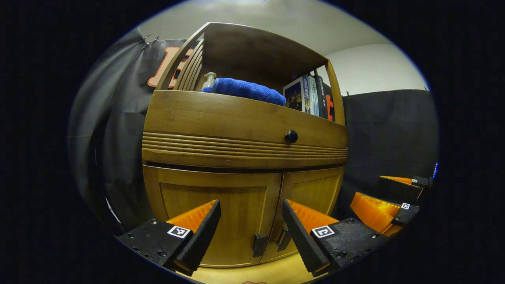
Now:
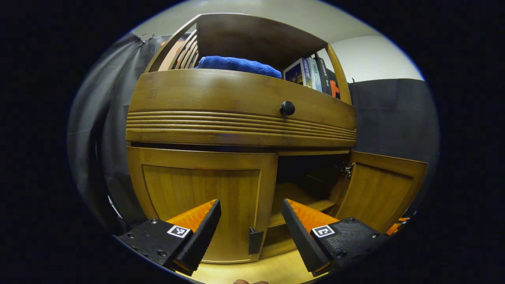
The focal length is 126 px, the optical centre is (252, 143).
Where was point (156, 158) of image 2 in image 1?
[174, 177]
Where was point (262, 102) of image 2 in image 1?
[270, 130]
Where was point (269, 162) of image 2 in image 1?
[274, 180]
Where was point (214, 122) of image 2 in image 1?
[229, 149]
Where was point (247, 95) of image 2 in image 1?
[258, 124]
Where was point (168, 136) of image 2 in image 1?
[187, 159]
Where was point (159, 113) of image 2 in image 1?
[177, 137]
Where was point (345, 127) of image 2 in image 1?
[338, 147]
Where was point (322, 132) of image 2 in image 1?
[318, 153]
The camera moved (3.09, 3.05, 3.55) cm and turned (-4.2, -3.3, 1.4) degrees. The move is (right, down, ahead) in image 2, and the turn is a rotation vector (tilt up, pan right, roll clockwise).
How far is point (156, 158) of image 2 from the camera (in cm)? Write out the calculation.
Match in image 1: (174, 177)
Lens distortion: too large to triangulate
Depth by eye: about 15.9 cm
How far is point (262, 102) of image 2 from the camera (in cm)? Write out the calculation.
Match in image 1: (270, 130)
Lens distortion: too large to triangulate
Depth by eye: about 19.6 cm
